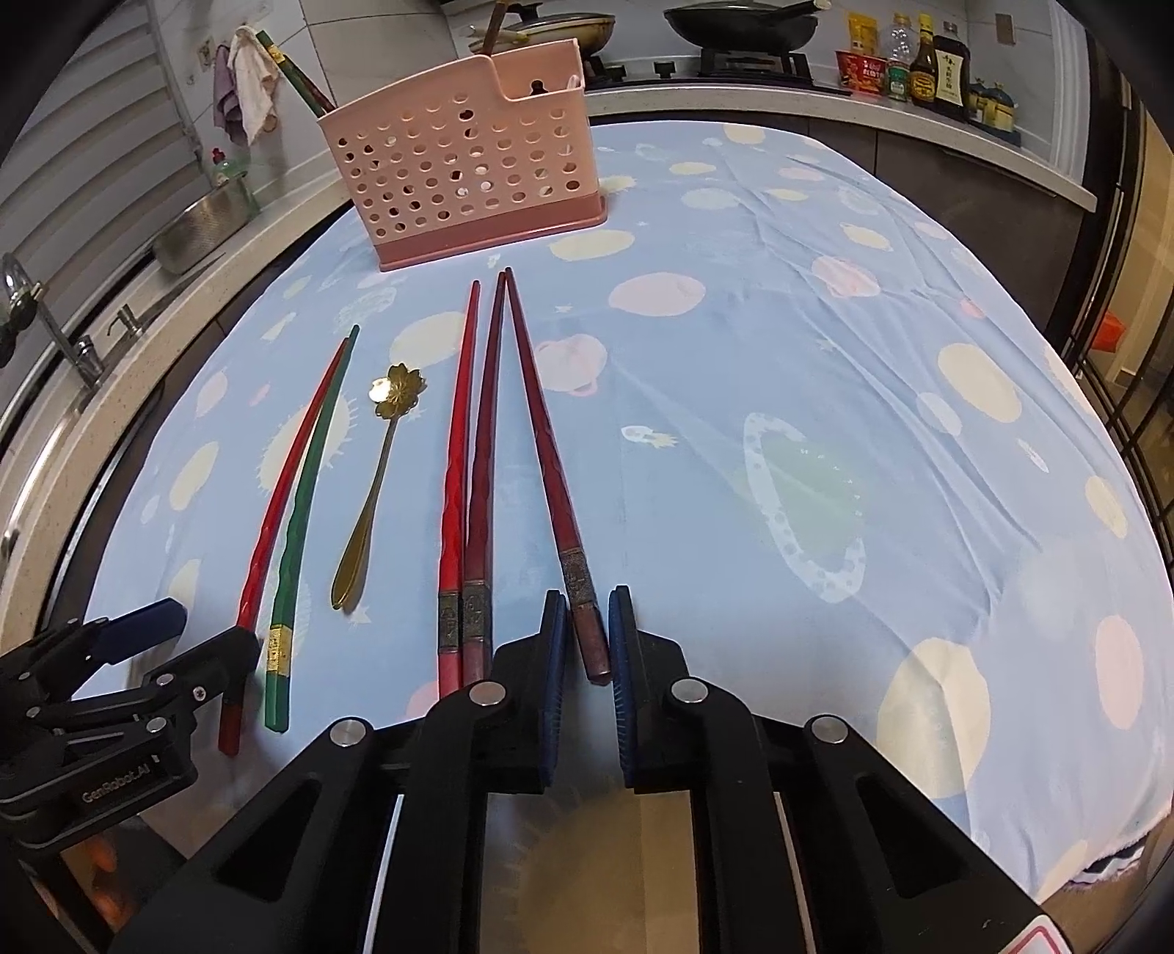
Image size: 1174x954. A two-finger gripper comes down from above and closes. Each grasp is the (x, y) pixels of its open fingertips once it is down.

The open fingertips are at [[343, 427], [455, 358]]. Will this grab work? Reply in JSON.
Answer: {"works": true}

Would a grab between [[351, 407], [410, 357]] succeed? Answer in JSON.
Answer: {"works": false, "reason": "slips"}

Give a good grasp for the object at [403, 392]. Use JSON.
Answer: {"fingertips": [[365, 419], [426, 364]]}

